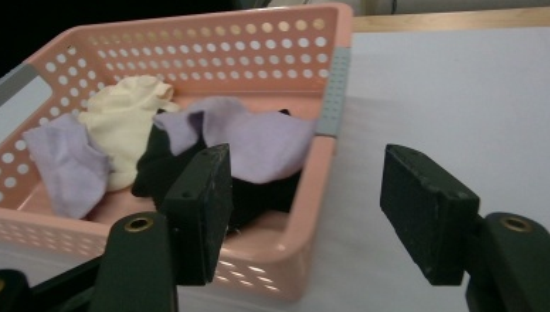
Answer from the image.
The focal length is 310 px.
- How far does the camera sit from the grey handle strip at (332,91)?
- 6.6 inches.
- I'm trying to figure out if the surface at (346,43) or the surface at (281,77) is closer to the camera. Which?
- The surface at (346,43).
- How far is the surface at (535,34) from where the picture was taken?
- 11.3 inches.
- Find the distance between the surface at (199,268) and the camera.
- 2.9 inches.
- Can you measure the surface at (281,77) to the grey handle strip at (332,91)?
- 5.3 inches.
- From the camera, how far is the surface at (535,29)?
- 11.5 inches.
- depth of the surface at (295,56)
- 10.7 inches.
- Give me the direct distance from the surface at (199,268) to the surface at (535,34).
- 14.6 inches.
